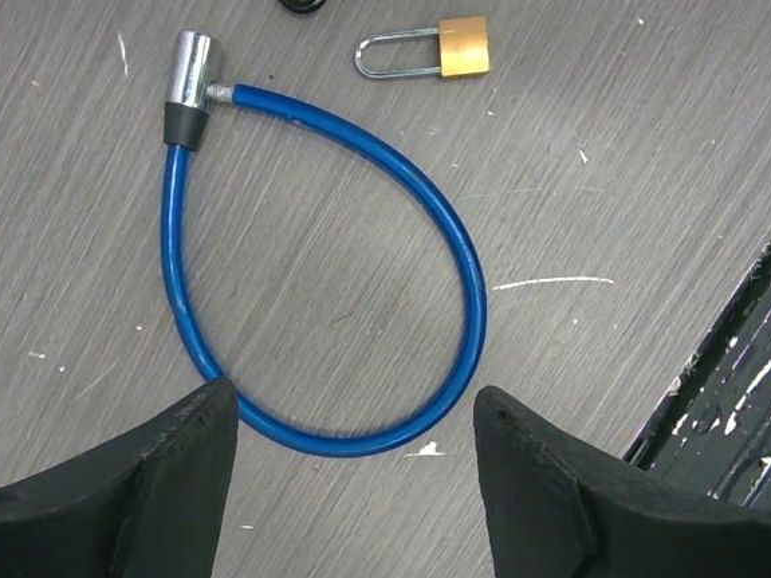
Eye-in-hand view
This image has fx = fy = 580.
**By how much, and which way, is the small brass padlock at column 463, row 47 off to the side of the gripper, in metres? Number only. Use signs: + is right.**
0.058

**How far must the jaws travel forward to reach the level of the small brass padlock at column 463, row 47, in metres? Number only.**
0.233

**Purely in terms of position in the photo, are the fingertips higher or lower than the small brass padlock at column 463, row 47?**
lower

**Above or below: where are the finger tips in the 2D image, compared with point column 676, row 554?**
above

